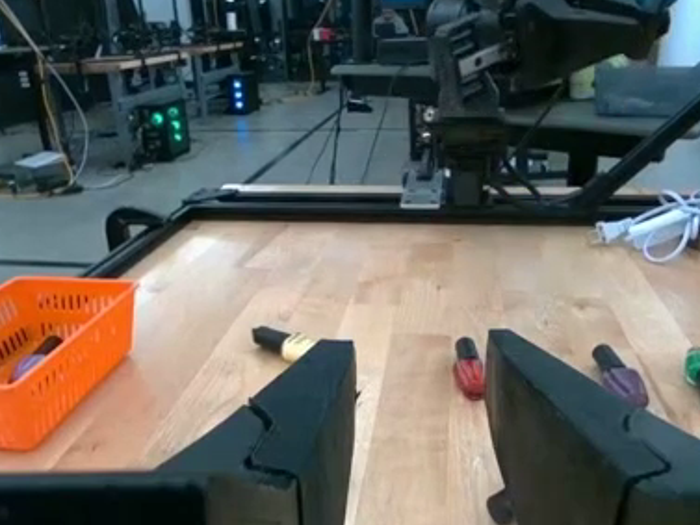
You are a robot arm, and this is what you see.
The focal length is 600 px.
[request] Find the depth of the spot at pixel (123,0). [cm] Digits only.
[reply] 402.4
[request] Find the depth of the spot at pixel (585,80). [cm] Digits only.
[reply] 127.4
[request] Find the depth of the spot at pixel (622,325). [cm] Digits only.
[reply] 49.6
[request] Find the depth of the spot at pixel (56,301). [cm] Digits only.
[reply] 49.3
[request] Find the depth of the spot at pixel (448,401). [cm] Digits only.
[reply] 41.1
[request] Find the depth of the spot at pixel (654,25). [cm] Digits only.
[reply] 34.0
